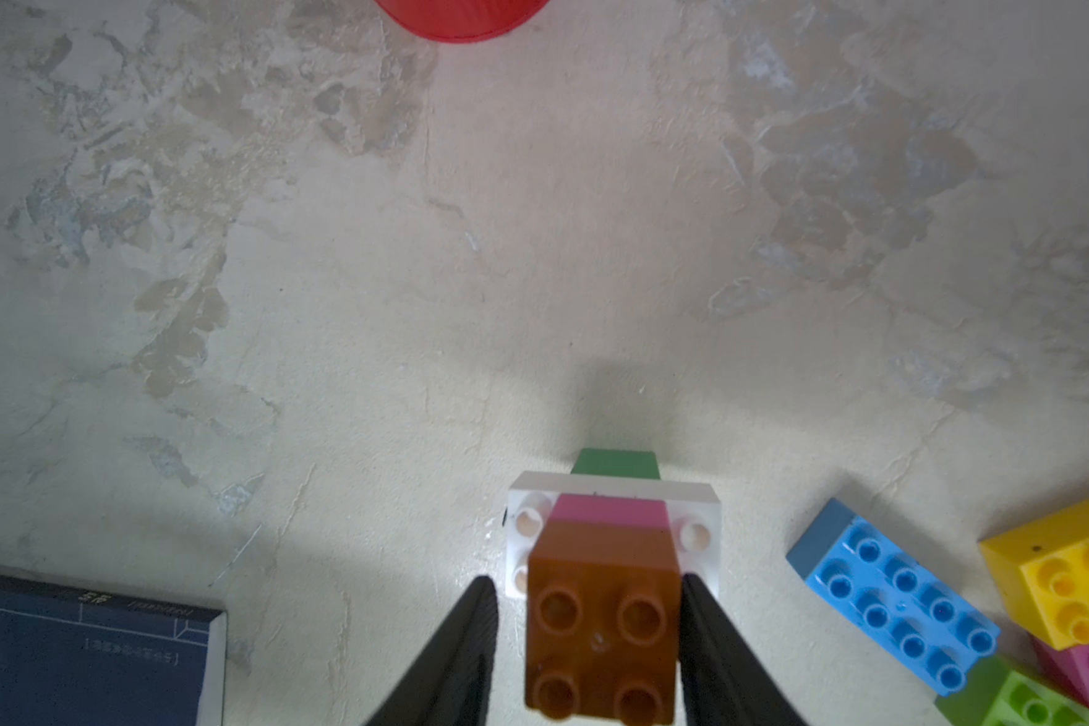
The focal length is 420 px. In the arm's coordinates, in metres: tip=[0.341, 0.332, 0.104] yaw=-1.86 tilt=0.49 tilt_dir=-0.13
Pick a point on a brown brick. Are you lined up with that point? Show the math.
Brown brick: pixel (600, 643)
Where the gripper would land: (588, 605)
Error right in the picture ~ 0.003 m
Error up in the picture ~ -0.001 m
Picture right, in the arm's axes = (cos(yaw), sin(yaw)) = (cos(-1.86), sin(-1.86)) = (-0.285, -0.958)
Picture up, in the arm's axes = (-sin(yaw), cos(yaw)) = (0.958, -0.285)
Move = error right * picture right + error up * picture up = 0.003 * (-0.285, -0.958) + (-0.001) * (0.958, -0.285) = (-0.002, -0.003) m
New position = tip + move = (0.341, 0.332) + (-0.002, -0.003) = (0.339, 0.329) m
Length of the move = sqrt((-0.002)**2 + (-0.003)**2) = 0.004 m
Lined up (within 0.02 m)? 0.004 < 0.02, so yes
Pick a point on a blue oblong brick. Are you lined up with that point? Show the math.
Blue oblong brick: pixel (898, 590)
Where the gripper would land: (588, 605)
Error right in the picture ~ 0.108 m
Error up in the picture ~ -0.023 m (as if seen from straight overhead; perspective puts the point's pixel above the landing spot)
Picture right, in the arm's axes = (cos(yaw), sin(yaw)) = (cos(-1.86), sin(-1.86)) = (-0.285, -0.958)
Picture up, in the arm's axes = (-sin(yaw), cos(yaw)) = (0.958, -0.285)
Move = error right * picture right + error up * picture up = 0.108 * (-0.285, -0.958) + (-0.023) * (0.958, -0.285) = (-0.053, -0.097) m
New position = tip + move = (0.341, 0.332) + (-0.053, -0.097) = (0.288, 0.235) m
Length of the move = sqrt((-0.053)**2 + (-0.097)**2) = 0.111 m
Lined up (within 0.02 m)? 0.111 >= 0.02, so no
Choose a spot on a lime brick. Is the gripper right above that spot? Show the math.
Lime brick: pixel (1021, 713)
Where the gripper would land: (588, 605)
Error right in the picture ~ 0.151 m
Error up in the picture ~ -0.063 m
Picture right, in the arm's axes = (cos(yaw), sin(yaw)) = (cos(-1.86), sin(-1.86)) = (-0.285, -0.958)
Picture up, in the arm's axes = (-sin(yaw), cos(yaw)) = (0.958, -0.285)
Move = error right * picture right + error up * picture up = 0.151 * (-0.285, -0.958) + (-0.063) * (0.958, -0.285) = (-0.103, -0.127) m
New position = tip + move = (0.341, 0.332) + (-0.103, -0.127) = (0.238, 0.205) m
Length of the move = sqrt((-0.103)**2 + (-0.127)**2) = 0.164 m
Lined up (within 0.02 m)? 0.164 >= 0.02, so no
